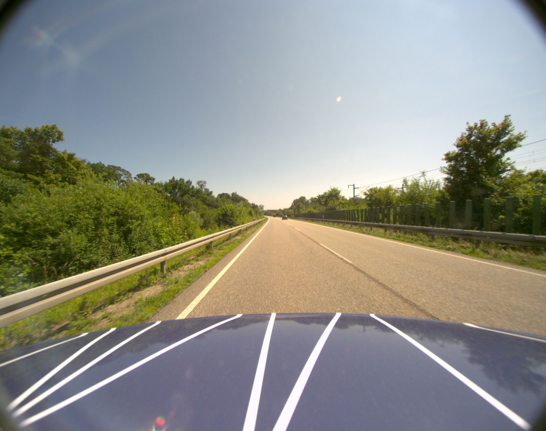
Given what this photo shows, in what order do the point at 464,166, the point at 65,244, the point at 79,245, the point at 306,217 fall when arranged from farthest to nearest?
1. the point at 306,217
2. the point at 464,166
3. the point at 79,245
4. the point at 65,244

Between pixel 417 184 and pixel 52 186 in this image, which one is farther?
pixel 52 186

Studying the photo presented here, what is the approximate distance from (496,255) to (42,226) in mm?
14755

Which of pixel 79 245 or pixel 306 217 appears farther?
pixel 306 217

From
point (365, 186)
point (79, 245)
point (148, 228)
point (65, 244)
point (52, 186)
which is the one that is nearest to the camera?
point (65, 244)

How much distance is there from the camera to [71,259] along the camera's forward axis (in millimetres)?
5391

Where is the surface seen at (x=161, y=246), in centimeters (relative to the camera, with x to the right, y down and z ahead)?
(-539, 139, 919)

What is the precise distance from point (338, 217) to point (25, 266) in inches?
904

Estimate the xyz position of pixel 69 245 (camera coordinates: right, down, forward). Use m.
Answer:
(-5.52, 0.75, 5.16)

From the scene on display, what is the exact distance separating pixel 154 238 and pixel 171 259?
4619mm

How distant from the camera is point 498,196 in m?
9.62

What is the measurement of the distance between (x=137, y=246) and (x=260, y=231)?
1259 cm

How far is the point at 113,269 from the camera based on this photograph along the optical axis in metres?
6.36

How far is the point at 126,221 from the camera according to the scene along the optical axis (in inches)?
287

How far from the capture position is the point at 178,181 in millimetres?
62406

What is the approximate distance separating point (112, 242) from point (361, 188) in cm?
5078

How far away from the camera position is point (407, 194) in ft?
46.9

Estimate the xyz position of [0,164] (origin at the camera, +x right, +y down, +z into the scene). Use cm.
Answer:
(-3204, -622, 2242)

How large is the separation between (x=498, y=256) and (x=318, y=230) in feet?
42.7

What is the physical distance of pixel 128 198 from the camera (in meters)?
8.24

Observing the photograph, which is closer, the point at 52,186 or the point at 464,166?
the point at 464,166

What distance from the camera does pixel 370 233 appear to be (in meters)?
13.8

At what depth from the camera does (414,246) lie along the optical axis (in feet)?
29.7
